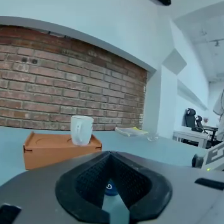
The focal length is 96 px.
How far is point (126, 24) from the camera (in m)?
0.678
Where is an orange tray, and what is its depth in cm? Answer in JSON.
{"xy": [61, 149], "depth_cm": 24.6}
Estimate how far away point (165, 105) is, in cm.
91.1
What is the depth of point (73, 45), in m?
0.618
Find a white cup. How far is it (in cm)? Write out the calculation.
Pixel: (80, 129)
Opposite edges: (70, 130), (92, 130)
Span in pixels = 92 − 70 = 22 px
True span ≈ 6.8 cm
Depth = focal length × true span / span in pixels = 96 × 6.8 / 22 = 29.7 cm
